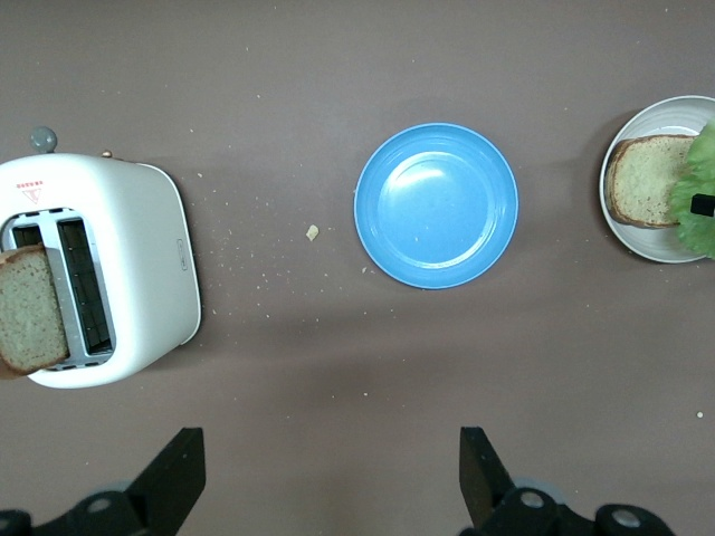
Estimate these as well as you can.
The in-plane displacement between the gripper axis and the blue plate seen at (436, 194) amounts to 10.3 cm to the right and 12.6 cm up.
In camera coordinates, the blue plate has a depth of 53.7 cm.
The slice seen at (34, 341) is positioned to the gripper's left.
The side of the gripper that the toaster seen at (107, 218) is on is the left.
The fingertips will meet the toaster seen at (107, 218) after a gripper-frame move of 22.2 cm to the left, 9.2 cm up and 23.7 cm forward.
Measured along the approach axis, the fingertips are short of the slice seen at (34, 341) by 21.1 cm.
